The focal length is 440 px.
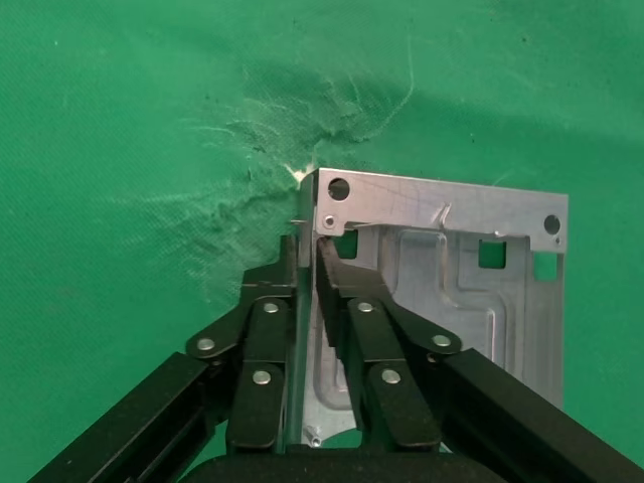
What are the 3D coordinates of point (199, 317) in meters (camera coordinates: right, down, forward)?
(-0.048, 0.030, 0.167)

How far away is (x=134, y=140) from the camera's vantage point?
16.3 cm

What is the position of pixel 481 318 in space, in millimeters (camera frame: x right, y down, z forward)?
(63, 31, 179)

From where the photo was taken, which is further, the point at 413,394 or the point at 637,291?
the point at 637,291

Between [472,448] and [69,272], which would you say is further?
[69,272]

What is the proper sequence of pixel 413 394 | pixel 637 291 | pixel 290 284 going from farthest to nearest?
pixel 637 291 → pixel 290 284 → pixel 413 394

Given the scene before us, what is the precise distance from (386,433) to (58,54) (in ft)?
0.563

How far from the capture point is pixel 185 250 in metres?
0.167

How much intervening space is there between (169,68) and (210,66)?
0.64 inches

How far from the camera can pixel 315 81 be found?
187mm

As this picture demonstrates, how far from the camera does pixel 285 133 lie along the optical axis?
0.182 m

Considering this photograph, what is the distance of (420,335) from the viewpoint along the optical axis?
4.06 inches

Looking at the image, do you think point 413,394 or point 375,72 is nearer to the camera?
point 413,394

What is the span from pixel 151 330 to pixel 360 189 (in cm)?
9.4

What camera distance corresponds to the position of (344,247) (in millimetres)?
172

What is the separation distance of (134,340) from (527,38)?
0.742ft

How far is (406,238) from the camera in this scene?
0.176 metres

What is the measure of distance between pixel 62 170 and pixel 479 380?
6.02 inches

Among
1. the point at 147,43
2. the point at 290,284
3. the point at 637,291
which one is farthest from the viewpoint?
the point at 637,291

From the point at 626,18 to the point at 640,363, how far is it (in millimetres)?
177

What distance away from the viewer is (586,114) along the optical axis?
0.752 ft

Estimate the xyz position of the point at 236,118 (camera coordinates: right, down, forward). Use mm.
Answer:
(-35, -50, 176)

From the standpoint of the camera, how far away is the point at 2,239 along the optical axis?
148 millimetres
